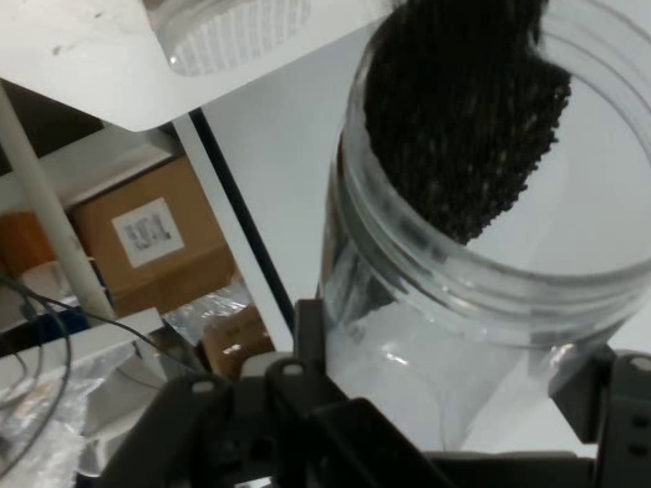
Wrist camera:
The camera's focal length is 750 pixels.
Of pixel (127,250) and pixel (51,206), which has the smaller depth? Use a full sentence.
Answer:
Comparing how far pixel (127,250) and pixel (51,206) are from the camera, the nearer is pixel (51,206).
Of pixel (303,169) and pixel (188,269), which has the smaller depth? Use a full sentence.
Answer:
Comparing how far pixel (303,169) and pixel (188,269) are from the camera, the nearer is pixel (303,169).
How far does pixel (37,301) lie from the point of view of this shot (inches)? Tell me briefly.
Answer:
By my estimate, pixel (37,301) is 45.6 inches from the camera.
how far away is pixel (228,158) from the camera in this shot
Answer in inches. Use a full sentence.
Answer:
The estimated depth of pixel (228,158) from the camera is 40.9 inches.
